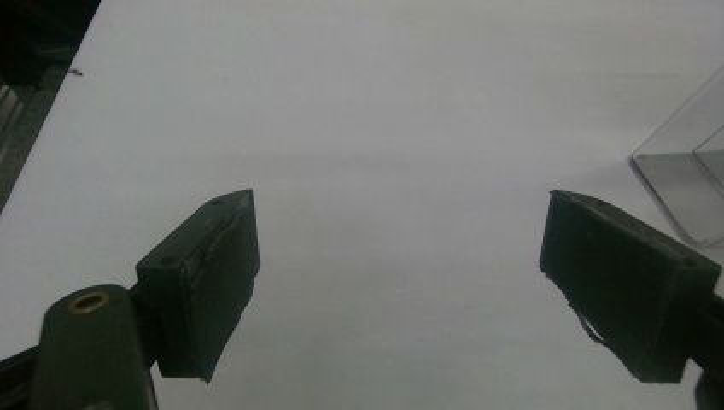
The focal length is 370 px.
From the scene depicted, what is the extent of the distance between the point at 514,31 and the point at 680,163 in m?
0.146

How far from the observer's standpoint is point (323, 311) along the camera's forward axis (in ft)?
0.460

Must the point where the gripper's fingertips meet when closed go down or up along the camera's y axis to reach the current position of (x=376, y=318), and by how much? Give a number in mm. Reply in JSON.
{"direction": "down", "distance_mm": 41}

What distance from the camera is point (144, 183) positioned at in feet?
0.541

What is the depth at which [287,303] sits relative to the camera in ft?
0.461

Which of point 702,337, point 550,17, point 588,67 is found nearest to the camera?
point 702,337

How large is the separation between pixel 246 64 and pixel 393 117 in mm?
94

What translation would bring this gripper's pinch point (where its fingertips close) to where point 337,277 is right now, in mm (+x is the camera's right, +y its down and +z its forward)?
(-20, 27, 37)

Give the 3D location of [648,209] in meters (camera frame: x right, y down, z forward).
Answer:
(0.144, 0.002, 0.185)

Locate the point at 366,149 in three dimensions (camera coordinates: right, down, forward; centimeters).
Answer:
(0.2, -2.8, 18.9)

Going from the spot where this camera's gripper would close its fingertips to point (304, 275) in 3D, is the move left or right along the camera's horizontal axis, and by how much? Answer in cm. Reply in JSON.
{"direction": "left", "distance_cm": 3.3}

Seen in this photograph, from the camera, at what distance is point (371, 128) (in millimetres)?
198

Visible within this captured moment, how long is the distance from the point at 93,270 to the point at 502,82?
0.775ft

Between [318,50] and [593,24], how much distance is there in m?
0.221

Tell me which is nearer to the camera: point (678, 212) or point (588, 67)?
point (678, 212)

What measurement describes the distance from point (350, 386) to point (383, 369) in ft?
0.042

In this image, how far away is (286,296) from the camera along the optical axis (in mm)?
142

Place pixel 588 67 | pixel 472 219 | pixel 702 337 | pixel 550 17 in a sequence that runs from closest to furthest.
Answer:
pixel 702 337
pixel 472 219
pixel 588 67
pixel 550 17

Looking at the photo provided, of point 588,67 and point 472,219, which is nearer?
point 472,219

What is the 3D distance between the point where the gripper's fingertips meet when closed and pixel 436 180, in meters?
0.077

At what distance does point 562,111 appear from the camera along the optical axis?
0.223 metres

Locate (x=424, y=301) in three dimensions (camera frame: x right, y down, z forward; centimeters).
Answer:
(2.4, 3.8, 14.6)

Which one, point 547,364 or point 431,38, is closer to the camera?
point 547,364

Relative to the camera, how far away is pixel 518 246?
16.5 cm

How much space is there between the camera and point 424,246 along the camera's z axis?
0.161 meters

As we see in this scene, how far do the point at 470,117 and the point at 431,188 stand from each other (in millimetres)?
61

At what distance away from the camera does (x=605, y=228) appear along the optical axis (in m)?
0.077
